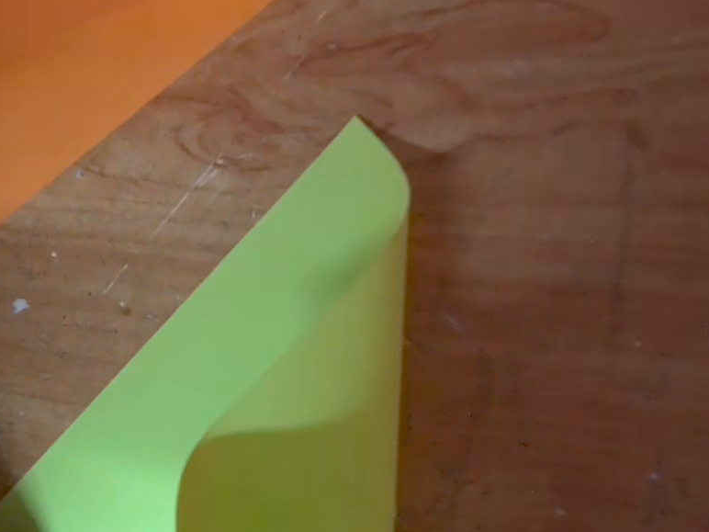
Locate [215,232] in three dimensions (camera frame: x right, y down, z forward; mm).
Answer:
(-31, -7, 135)

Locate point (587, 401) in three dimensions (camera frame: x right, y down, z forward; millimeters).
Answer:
(40, 23, 128)

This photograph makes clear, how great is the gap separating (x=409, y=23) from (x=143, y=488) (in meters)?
0.110

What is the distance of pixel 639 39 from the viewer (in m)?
0.128

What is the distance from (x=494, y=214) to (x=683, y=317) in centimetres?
3.5

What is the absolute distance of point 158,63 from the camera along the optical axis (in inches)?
5.40

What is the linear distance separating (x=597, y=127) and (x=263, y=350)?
7.3 cm

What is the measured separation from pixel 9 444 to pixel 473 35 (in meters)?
0.136

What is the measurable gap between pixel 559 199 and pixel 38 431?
12.4cm

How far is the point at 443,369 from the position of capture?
0.427 ft

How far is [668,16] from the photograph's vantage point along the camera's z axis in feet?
0.420

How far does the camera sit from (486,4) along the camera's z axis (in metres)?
0.131

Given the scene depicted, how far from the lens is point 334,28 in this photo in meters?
0.134

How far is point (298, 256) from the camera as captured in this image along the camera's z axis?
0.133 m

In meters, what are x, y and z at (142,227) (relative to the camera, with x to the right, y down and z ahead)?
(-0.049, -0.009, 0.137)

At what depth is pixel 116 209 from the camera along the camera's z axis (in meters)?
0.138

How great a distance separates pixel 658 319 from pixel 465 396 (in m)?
0.034

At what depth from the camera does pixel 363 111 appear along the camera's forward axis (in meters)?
0.133
